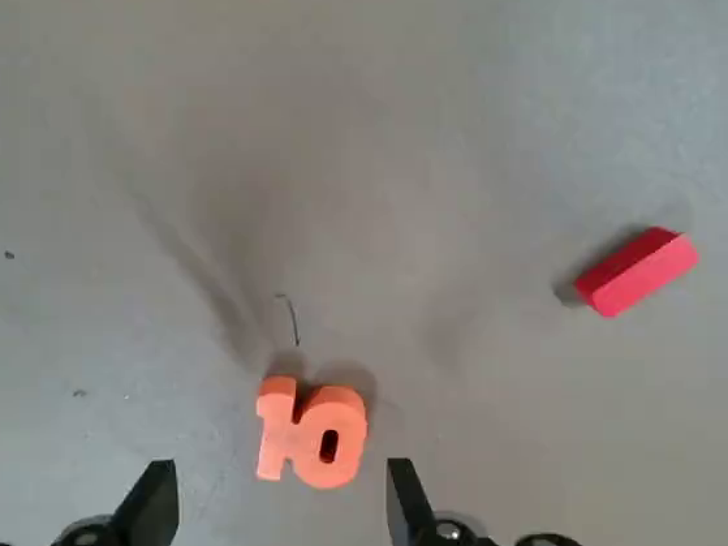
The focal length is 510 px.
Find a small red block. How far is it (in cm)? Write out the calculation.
Pixel: (659, 256)
Opposite edges: (622, 248), (651, 293)
Size in the image = √((651 − 622)² + (293 − 248)²) = 54 px
Physical size ≈ 1.6 cm
Depth = focal length × physical size ÷ size in the image = 510 × 1.6 ÷ 54 = 15.1 cm
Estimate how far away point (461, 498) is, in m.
0.199
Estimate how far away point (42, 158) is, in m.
0.161
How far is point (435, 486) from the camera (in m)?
0.198
